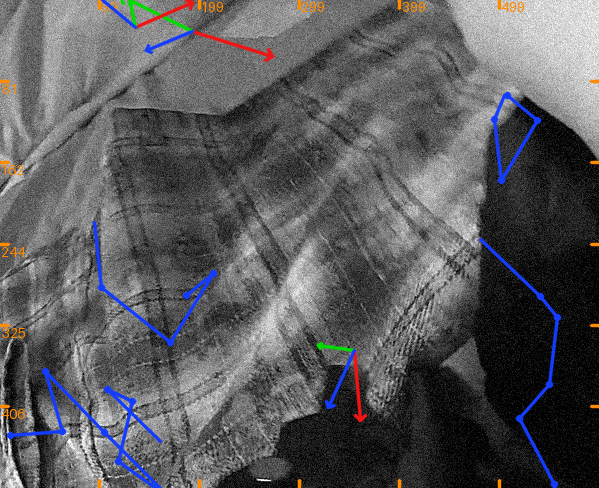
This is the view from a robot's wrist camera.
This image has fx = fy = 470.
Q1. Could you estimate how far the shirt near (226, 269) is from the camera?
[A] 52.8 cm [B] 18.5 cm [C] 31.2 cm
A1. B

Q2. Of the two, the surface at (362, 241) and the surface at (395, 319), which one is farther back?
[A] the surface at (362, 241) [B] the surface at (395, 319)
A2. A

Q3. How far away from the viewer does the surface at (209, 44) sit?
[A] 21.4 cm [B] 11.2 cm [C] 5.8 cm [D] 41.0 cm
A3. D

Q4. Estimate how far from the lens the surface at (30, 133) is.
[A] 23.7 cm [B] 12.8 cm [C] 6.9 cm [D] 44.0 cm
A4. D

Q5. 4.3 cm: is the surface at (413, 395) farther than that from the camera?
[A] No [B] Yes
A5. B

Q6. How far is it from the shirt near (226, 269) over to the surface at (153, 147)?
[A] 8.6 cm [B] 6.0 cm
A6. A

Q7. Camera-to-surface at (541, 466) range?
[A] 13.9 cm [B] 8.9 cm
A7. B

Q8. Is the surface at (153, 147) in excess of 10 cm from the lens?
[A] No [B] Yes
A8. B

